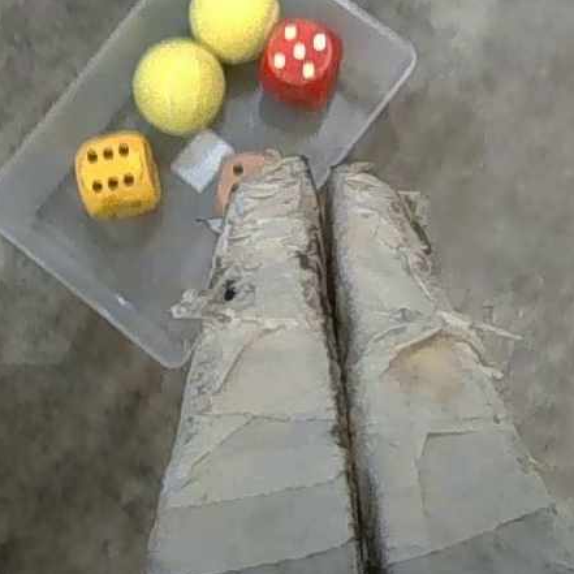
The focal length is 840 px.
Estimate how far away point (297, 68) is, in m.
0.583
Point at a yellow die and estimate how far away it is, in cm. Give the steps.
Position in the image: (119, 186)
Edge pixels: (107, 134), (126, 217)
Size in the image = sqrt((126 - 107)^2 + (217 - 134)^2) = 85 px
Physical size ≈ 5.9 cm
Distance = focal length * physical size / size in the image = 840 * 5.9 / 85 = 58.3 cm
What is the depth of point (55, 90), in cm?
65.2
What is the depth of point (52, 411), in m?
0.615
